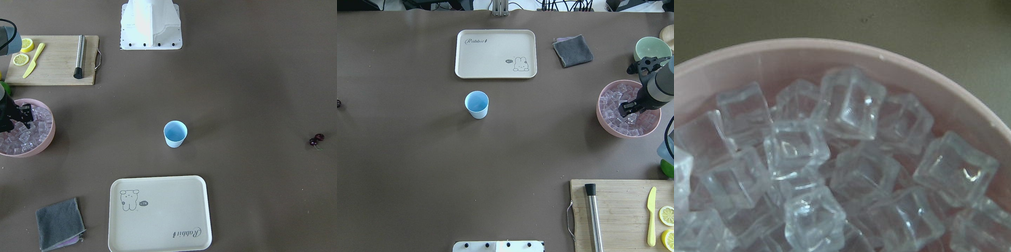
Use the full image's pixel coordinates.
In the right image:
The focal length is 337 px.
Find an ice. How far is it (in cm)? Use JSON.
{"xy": [815, 219], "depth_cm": 15.8}
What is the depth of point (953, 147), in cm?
13.9
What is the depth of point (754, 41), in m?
0.21
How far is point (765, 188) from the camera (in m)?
0.15
